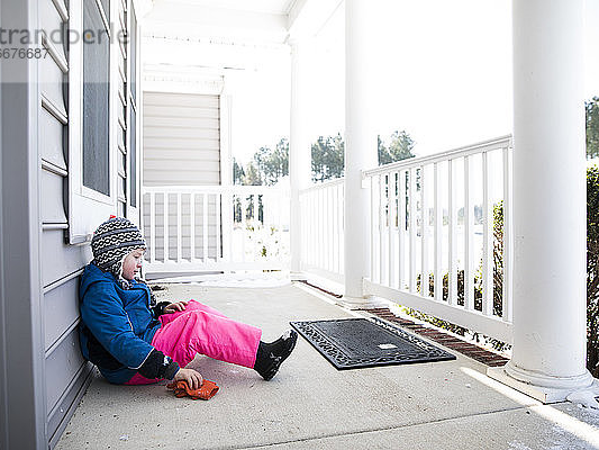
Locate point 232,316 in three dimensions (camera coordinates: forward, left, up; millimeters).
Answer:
(3315, 479, -650)

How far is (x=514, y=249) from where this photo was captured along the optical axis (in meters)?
1.88

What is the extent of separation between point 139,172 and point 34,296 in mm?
3546

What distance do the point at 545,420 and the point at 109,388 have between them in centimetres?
162

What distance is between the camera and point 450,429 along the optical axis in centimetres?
150

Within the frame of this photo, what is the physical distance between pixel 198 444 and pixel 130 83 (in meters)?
3.29

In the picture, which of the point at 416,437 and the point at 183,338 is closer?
the point at 416,437

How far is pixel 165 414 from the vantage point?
1615 millimetres

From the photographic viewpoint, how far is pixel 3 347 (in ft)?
3.81

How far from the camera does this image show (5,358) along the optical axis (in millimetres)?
1165

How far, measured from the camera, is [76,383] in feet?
5.67

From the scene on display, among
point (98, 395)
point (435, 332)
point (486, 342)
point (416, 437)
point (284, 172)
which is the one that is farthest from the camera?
point (284, 172)

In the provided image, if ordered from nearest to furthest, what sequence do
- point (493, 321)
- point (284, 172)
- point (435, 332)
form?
point (493, 321)
point (435, 332)
point (284, 172)

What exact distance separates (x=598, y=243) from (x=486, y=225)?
799mm

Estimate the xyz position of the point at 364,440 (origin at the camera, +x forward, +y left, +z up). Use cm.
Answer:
(143, -20, -66)

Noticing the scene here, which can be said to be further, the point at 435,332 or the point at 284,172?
the point at 284,172

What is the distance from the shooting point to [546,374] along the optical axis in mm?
1750

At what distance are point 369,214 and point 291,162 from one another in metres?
2.03

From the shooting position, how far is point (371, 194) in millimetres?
3728

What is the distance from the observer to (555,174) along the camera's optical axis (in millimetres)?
1728

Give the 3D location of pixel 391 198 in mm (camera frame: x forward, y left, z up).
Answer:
(3377, -669, 192)

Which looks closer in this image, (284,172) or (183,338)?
(183,338)

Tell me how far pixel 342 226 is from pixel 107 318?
2.86m
